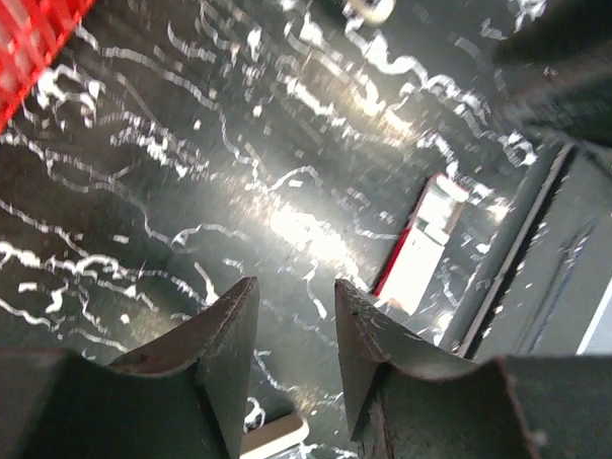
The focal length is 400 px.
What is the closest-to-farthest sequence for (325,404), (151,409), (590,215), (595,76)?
(151,409)
(595,76)
(325,404)
(590,215)

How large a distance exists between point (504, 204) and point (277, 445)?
0.31m

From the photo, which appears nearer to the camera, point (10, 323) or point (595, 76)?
point (595, 76)

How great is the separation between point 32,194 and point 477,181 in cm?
37.4

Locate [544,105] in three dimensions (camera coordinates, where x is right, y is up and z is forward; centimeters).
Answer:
(8.8, 4.5, 14.6)

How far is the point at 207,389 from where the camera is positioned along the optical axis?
0.07 metres

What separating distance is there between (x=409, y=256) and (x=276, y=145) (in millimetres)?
151

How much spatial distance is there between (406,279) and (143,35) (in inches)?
11.25

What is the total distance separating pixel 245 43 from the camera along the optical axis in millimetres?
311

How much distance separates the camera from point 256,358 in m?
0.32

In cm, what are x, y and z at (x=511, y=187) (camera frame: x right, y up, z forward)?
(20.6, 4.2, 39.8)

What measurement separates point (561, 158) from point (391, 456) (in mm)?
445

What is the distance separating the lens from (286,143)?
32.4 centimetres

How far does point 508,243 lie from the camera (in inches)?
15.74

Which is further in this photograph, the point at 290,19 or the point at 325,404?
the point at 325,404

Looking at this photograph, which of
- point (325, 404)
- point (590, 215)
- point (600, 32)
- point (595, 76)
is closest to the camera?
point (595, 76)

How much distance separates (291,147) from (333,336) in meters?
0.17

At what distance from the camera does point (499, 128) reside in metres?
0.39

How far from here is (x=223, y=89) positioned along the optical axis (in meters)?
0.31

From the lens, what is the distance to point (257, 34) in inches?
12.35

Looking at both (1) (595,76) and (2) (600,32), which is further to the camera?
(2) (600,32)

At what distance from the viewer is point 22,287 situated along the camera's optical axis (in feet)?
0.88

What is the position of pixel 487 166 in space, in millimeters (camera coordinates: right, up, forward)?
(178, 61, 388)
